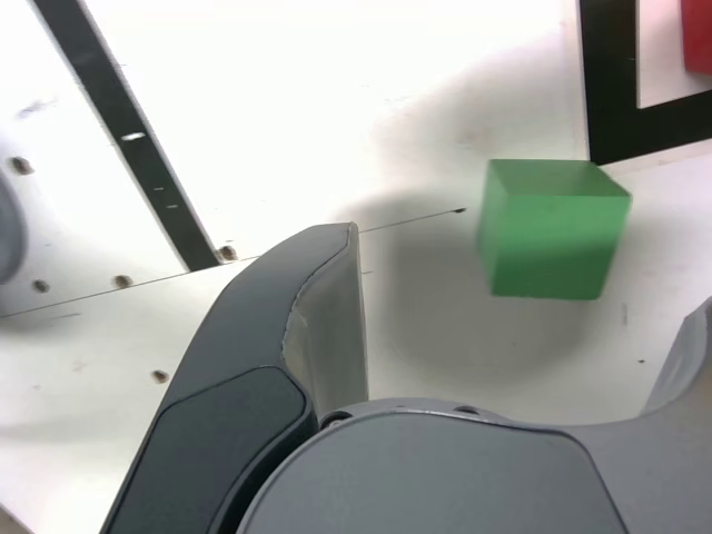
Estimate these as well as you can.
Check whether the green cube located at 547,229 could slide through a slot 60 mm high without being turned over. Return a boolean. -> True
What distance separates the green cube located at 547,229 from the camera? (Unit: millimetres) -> 143 mm
